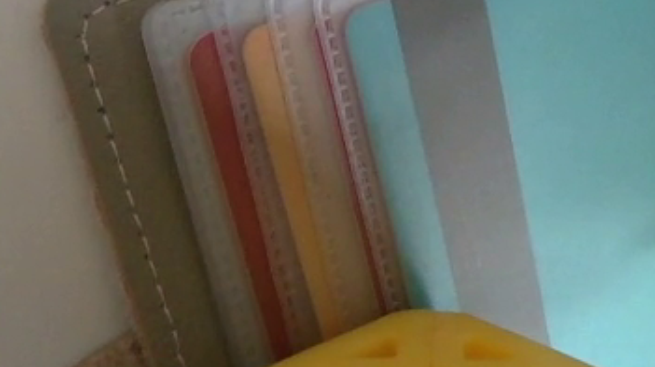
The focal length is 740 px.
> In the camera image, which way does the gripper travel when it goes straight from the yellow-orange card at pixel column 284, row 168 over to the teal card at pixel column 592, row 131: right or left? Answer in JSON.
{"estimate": "right"}
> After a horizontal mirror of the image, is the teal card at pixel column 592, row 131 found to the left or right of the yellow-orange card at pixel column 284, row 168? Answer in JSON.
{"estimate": "left"}
